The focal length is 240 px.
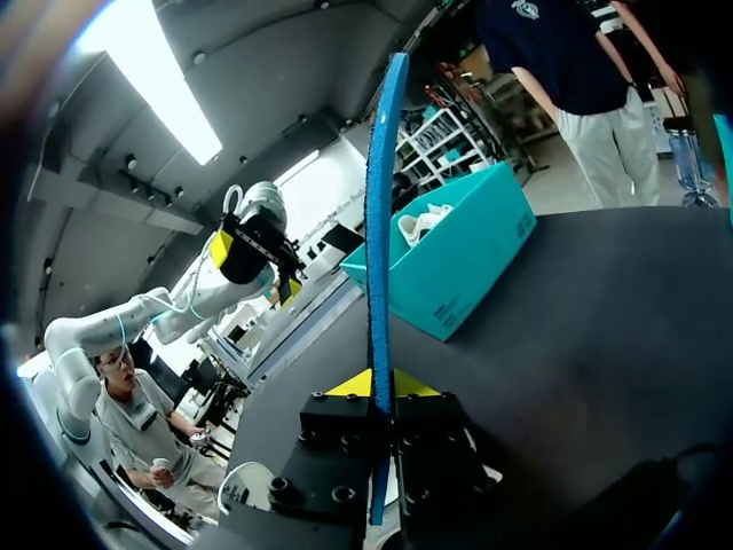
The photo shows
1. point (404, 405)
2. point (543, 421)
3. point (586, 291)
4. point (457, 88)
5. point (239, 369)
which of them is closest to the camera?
point (404, 405)

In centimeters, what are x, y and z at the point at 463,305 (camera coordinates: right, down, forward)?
(11.5, 3.4, 34.1)

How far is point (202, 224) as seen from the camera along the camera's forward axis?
365.6 cm

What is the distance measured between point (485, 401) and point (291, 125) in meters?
5.413

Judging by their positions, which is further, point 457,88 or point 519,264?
point 457,88

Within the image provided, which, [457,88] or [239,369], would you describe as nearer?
[239,369]

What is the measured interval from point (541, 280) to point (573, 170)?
2.879m

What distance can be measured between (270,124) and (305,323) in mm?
4190

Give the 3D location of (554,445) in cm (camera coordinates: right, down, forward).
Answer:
(13.9, 13.3, 12.5)

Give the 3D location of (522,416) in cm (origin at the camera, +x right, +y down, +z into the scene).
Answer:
(12.8, 12.5, 17.1)

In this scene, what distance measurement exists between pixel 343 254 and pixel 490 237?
166.7 cm

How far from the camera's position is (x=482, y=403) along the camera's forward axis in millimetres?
215

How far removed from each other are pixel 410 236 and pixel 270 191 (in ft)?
1.105

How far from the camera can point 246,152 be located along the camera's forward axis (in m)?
3.595

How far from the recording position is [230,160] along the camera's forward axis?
11.132 ft

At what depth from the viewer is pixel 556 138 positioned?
309.9 cm

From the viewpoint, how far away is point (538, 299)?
0.266 metres

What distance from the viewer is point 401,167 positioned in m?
4.558

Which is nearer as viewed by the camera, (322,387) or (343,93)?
(322,387)

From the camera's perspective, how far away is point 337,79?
10.618ft

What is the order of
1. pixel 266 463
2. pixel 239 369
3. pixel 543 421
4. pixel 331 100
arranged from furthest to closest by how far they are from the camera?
1. pixel 331 100
2. pixel 239 369
3. pixel 266 463
4. pixel 543 421

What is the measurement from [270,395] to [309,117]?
5360 millimetres

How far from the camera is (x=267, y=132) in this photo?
3.526m
